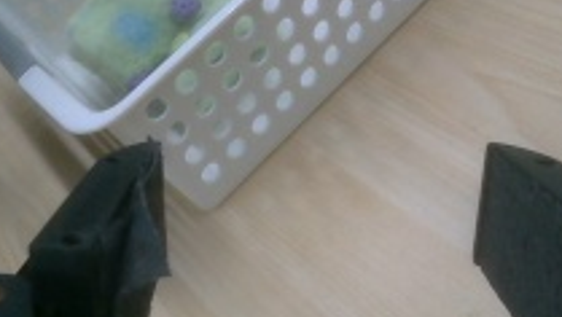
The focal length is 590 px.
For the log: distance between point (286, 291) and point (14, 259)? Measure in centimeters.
15.4

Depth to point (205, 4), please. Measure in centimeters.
28.4

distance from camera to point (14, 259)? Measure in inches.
11.7

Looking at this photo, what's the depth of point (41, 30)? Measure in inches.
14.3

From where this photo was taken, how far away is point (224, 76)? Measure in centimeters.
22.2

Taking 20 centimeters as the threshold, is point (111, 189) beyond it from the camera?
No.

